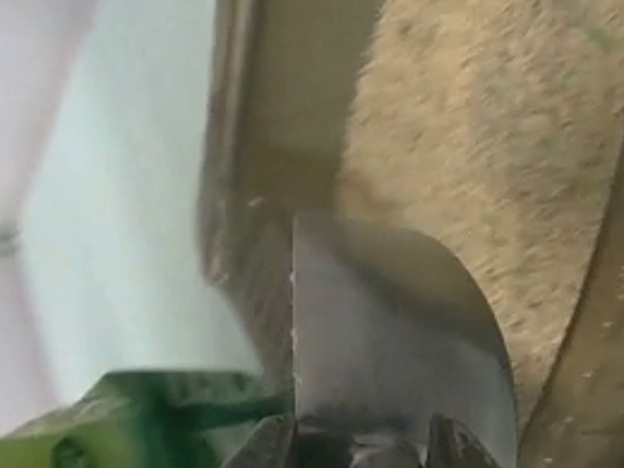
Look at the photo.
Tell me the distance from the camera to the spot at pixel column 246, row 166. Report lengths in mm. Format: JSON
Answer: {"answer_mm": 433}
Does the spot at pixel column 361, row 231 appear closer to the camera than the spot at pixel column 94, row 368 in this picture? Format: JSON
Answer: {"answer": true}
At what distance from the camera does the spot at pixel column 310, row 44 appear, in mm? Format: JSON
Answer: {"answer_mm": 421}
i need the depth for the spot at pixel column 546, row 289
Report lengths in mm. Format: JSON
Answer: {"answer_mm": 357}
Give an estimate of the distance between the spot at pixel column 361, row 133 and the spot at pixel column 361, row 231. Report lengths in mm. Format: JSON
Answer: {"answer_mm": 287}
am i right that the spot at pixel column 361, row 133 is further from camera than the spot at pixel column 92, row 193
Format: JSON
Answer: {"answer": false}
